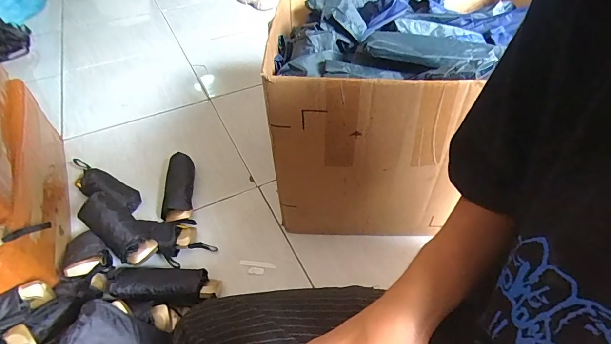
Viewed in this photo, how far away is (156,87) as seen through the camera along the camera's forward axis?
3.462ft

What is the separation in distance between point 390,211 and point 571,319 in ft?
1.320

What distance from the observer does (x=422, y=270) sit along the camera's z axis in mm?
283

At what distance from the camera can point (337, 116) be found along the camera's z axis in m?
0.466

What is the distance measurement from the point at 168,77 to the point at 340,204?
78.2cm

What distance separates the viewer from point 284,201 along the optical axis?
61.1 cm

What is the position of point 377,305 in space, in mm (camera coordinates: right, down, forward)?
(55, 101, 259)

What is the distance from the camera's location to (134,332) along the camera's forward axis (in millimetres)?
448

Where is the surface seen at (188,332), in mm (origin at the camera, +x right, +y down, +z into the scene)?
(-145, 199, 427)

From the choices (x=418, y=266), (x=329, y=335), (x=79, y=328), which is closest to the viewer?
(x=329, y=335)

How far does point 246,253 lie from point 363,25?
0.452 meters

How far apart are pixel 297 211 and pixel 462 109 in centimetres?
32.4

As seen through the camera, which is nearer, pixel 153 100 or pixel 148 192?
pixel 148 192

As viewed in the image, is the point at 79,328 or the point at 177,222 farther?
the point at 177,222

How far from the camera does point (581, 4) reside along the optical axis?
1.601 m

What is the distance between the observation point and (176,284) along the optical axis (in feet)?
1.825

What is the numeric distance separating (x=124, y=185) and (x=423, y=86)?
0.632 meters

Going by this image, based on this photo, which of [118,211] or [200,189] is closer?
[118,211]

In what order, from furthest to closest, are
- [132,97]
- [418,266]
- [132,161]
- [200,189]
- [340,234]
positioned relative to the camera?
[132,97] → [132,161] → [200,189] → [340,234] → [418,266]

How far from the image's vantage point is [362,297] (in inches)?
18.37

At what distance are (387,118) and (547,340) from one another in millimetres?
304

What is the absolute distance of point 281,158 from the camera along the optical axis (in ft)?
1.771

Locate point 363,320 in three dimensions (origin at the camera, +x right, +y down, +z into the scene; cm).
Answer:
(4.2, 10.9, 25.2)
